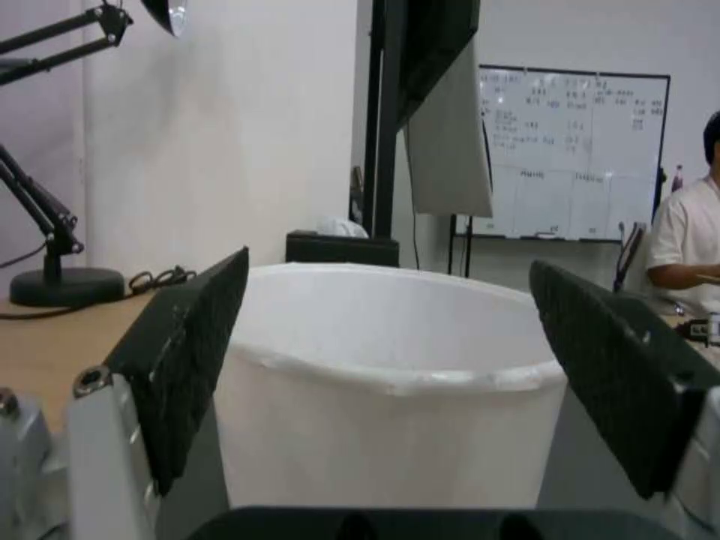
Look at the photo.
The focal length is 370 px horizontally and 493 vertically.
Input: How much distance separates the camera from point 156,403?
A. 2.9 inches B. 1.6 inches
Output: A.
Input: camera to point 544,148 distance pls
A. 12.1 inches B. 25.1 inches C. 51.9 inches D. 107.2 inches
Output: D.
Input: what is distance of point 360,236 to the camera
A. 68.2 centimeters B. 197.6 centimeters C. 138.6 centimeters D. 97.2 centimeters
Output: A.
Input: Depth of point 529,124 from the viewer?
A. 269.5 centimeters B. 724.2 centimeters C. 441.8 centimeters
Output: A.
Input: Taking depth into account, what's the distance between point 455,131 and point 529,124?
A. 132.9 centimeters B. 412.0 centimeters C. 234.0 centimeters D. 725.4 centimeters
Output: A.
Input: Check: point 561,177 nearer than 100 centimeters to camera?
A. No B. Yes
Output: A.
